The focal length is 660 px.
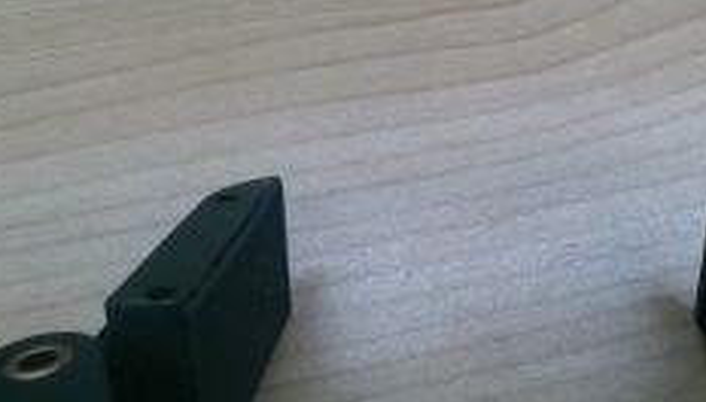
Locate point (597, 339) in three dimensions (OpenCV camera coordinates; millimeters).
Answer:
(39, 22, 101)

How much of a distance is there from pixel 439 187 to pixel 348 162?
17 mm

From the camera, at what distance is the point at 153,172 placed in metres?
0.123

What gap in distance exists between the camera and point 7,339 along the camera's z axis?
11.1 centimetres

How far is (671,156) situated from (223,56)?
89mm

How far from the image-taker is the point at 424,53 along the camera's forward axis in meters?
0.131

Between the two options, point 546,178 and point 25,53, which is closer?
point 546,178

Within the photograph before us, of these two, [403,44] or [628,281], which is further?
[403,44]

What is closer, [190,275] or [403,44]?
[190,275]

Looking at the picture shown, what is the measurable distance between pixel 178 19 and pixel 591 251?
95mm

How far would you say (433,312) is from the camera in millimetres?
106

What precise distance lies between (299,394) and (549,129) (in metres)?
0.064

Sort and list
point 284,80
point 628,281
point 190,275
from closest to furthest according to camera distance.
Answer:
point 190,275
point 628,281
point 284,80

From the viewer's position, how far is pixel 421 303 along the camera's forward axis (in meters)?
0.107

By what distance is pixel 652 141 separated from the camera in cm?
11.7

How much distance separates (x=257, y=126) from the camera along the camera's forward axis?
0.126 m

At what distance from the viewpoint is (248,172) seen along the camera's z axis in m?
0.122

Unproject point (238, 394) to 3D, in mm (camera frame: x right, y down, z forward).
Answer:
(-13, 22, 79)

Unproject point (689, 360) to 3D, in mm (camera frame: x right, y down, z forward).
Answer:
(53, 25, 98)

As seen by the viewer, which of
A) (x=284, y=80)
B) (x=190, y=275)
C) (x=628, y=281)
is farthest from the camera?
(x=284, y=80)

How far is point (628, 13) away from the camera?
131 millimetres

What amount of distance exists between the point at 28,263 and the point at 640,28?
123 millimetres
